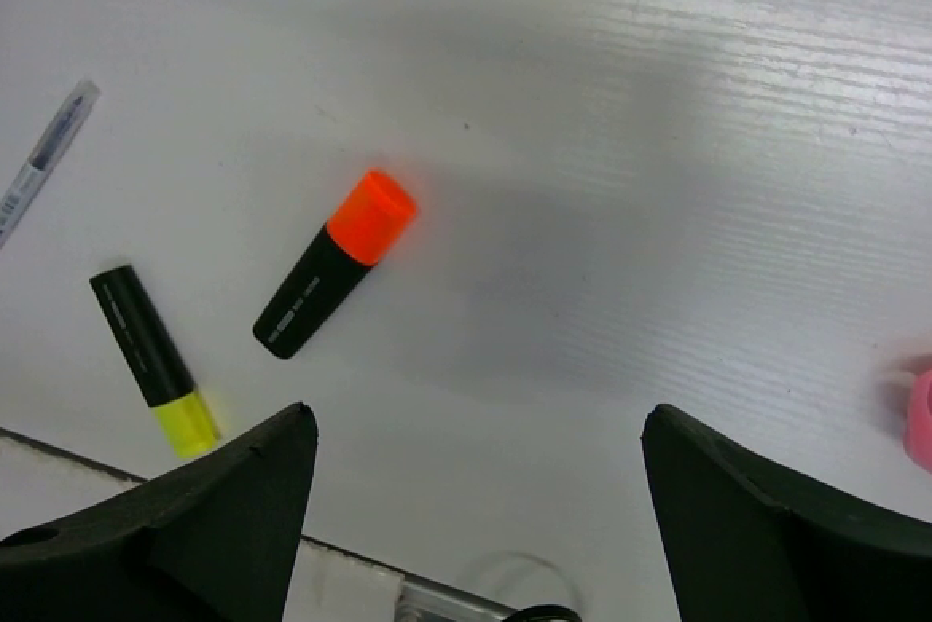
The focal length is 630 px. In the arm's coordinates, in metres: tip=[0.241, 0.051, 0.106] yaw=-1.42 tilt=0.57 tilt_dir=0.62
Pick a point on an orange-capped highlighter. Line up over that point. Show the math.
Orange-capped highlighter: at (372, 217)
Spot straight below the gripper: (565, 278)
Offset right in the image ≈ -0.077 m
Offset up in the image ≈ 0.025 m
Image right, in the arm's axes = (cos(yaw), sin(yaw)) = (cos(-1.42), sin(-1.42)) = (0.150, -0.989)
Image up, in the arm's axes = (-sin(yaw), cos(yaw)) = (0.989, 0.150)
Move = offset right × image right + offset up × image up = -0.077 × (0.150, -0.989) + 0.025 × (0.989, 0.150) = (0.013, 0.080) m
Goal = tip + move = (0.241, 0.051) + (0.013, 0.080) = (0.254, 0.131) m
Distance to move = √(0.013² + 0.080²) = 0.081 m
Lined up before the move (within 0.02 m)? 0.081 ≥ 0.02, so no
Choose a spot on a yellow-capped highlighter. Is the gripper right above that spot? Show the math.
Yellow-capped highlighter: at (158, 369)
Spot straight below the gripper: (565, 278)
Offset right in the image ≈ -0.206 m
Offset up in the image ≈ -0.059 m
Image right, in the arm's axes = (cos(yaw), sin(yaw)) = (cos(-1.42), sin(-1.42)) = (0.150, -0.989)
Image up, in the arm's axes = (-sin(yaw), cos(yaw)) = (0.989, 0.150)
Move = offset right × image right + offset up × image up = -0.206 × (0.150, -0.989) + (-0.059) × (0.989, 0.150) = (-0.089, 0.195) m
Goal = tip + move = (0.241, 0.051) + (-0.089, 0.195) = (0.152, 0.246) m
Distance to move = √((-0.089)² + 0.195²) = 0.214 m
Lined up (within 0.02 m)? 0.214 ≥ 0.02, so no
